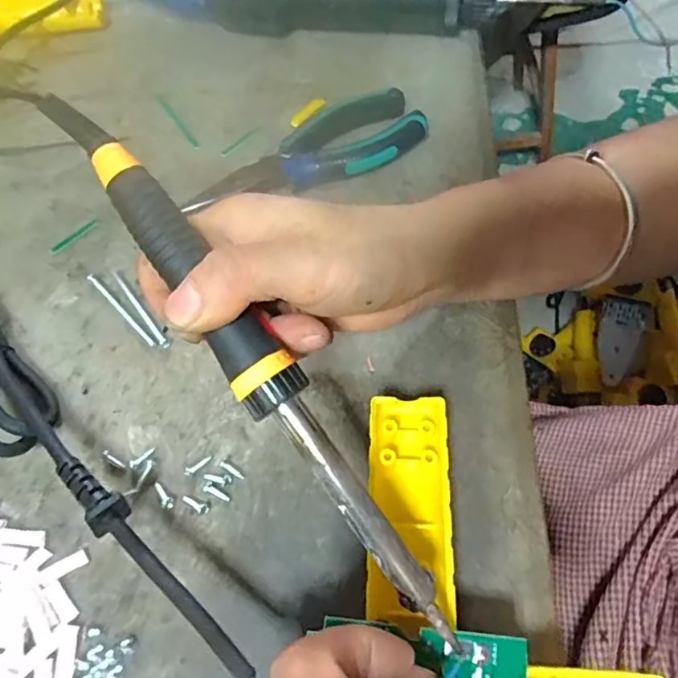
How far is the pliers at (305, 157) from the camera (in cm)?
33.3
